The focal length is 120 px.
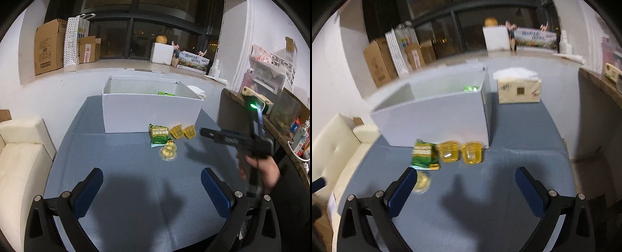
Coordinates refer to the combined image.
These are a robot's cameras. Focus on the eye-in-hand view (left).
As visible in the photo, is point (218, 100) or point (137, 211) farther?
point (218, 100)

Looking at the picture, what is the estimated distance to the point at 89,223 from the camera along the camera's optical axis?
0.468 feet

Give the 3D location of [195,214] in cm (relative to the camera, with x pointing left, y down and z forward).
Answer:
(-8.5, 15.9, 18.5)

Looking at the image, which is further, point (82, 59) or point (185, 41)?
point (185, 41)

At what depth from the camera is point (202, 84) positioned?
25.76 inches

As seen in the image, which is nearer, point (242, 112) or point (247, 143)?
point (247, 143)

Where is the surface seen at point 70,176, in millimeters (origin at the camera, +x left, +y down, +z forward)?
(178, 91, 202)

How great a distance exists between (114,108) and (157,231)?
0.932 feet

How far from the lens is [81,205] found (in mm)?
62

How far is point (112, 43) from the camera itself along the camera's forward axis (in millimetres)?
800

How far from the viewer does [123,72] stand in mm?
522

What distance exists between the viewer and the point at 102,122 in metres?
0.361

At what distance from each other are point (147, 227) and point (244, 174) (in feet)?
0.719

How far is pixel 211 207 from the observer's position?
7.80 inches

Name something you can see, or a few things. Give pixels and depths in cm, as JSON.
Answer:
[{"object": "white box", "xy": [151, 114], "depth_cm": 31.9}, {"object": "blue table", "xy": [116, 174], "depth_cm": 23.5}]

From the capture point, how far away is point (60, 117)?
1.869ft

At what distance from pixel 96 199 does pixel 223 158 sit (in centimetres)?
35.9

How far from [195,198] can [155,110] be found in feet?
0.776
